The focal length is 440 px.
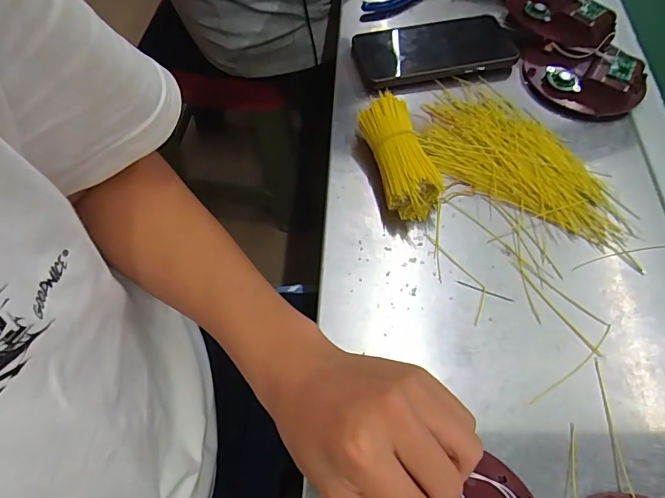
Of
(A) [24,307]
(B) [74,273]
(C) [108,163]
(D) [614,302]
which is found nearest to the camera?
(A) [24,307]

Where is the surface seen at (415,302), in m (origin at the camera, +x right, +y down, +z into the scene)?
(0.064, 0.042, 0.340)

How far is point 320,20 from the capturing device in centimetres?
74.9

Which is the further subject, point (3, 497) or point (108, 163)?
point (108, 163)

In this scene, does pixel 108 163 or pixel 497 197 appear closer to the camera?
pixel 108 163

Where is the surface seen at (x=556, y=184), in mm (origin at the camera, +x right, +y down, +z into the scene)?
(193, -56, 381)

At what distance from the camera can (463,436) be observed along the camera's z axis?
240 millimetres

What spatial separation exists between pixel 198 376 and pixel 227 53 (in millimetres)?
613

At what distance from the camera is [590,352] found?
1.061 ft

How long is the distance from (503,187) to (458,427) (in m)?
0.223

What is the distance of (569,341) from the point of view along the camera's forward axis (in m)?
0.327

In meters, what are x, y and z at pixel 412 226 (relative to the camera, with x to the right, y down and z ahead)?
(0.073, -0.020, 0.406)

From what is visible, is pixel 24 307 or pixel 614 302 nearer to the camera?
pixel 24 307

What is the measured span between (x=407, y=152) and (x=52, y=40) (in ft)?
0.829

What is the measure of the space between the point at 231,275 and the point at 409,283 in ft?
0.451

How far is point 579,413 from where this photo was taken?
304mm

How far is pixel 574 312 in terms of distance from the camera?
0.338m

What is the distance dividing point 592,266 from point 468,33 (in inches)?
11.33

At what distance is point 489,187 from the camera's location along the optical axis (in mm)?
386

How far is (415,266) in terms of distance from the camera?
1.169 ft

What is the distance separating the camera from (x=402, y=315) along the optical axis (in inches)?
13.26

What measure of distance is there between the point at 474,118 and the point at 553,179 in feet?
0.297

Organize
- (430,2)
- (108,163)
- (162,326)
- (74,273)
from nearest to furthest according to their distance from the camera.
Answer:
(74,273), (108,163), (162,326), (430,2)
